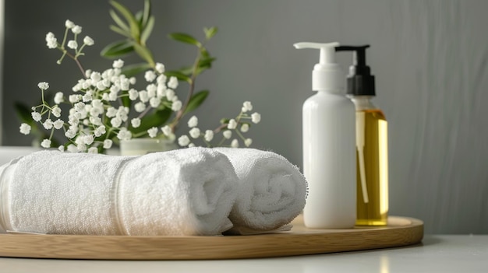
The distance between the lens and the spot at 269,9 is 147 centimetres.
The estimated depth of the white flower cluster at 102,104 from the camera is 126 centimetres.
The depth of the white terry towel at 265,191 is 105 centimetres.
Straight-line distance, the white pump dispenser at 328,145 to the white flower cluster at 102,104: 27 centimetres.
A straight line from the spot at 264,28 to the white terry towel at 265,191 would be 47 centimetres long.
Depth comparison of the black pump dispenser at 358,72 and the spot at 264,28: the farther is the spot at 264,28.
